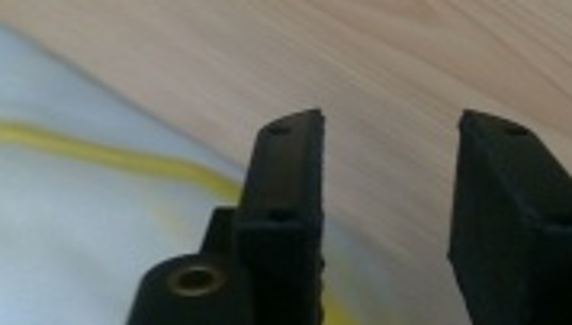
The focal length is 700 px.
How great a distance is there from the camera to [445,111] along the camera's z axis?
168 millimetres

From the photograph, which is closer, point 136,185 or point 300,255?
point 300,255

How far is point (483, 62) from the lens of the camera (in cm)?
17.4

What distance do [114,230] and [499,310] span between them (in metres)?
0.09

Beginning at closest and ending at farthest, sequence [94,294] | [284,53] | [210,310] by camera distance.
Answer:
[210,310], [94,294], [284,53]

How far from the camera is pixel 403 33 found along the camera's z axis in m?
0.18

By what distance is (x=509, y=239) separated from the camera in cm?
7.9

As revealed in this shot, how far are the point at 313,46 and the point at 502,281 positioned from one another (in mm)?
104

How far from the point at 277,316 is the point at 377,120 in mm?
96

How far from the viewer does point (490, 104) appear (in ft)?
0.56

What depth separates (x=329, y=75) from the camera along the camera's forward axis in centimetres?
17.0

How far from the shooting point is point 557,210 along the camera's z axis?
7.5cm

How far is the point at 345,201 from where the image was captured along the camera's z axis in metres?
0.16

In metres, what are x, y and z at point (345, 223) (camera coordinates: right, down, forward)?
(0.013, 0.013, 0.155)

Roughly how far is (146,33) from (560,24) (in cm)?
10.7

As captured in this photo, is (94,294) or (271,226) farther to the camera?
(94,294)

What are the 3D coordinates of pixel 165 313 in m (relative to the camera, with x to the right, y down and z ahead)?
(-0.011, 0.014, 0.067)

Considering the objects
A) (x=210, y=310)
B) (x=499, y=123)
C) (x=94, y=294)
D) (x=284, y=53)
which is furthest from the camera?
(x=284, y=53)

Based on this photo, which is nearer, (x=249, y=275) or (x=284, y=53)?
(x=249, y=275)

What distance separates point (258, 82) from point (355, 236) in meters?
0.04

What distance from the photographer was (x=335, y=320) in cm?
14.6

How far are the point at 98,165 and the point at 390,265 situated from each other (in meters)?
0.07

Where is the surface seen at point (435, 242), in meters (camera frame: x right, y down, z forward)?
(0.033, 0.018, 0.154)
